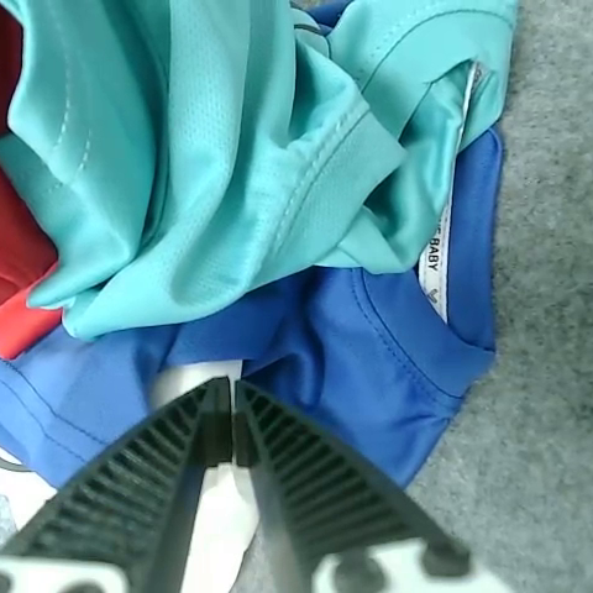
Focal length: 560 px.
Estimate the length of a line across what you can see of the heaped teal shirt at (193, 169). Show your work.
Physical size ≈ 14.1 cm
Opposite edges: (4, 169), (452, 169)
Apparent size = 452 − 4 = 448 px
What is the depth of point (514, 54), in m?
0.221
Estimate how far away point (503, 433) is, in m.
0.206
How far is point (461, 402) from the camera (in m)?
0.202
